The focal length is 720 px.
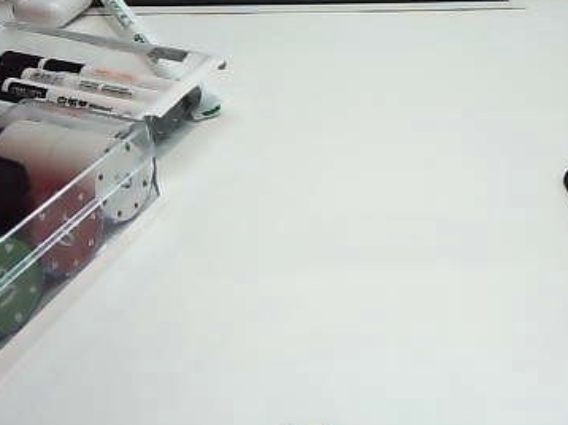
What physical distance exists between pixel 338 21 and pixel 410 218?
0.271 metres

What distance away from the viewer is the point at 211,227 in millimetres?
363

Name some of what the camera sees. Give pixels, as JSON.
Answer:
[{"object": "clear tray", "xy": [45, 187]}]

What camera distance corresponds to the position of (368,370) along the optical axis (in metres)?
0.282

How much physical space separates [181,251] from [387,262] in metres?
0.097

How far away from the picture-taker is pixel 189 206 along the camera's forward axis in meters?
0.378

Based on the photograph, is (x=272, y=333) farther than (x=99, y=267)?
No

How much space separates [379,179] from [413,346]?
4.78 inches

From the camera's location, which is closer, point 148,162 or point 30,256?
point 30,256

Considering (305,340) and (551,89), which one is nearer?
(305,340)

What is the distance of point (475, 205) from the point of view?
1.192 feet

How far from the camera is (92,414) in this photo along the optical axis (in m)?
0.277

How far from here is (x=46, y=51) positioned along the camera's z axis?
53.0cm

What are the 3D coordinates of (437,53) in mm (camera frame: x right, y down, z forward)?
(113, -118, 519)

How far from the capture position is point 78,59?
509 mm

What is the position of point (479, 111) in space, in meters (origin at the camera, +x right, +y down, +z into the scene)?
(0.124, -0.064, 0.443)

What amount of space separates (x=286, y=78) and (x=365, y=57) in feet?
0.212

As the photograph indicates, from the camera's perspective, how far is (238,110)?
46.2cm
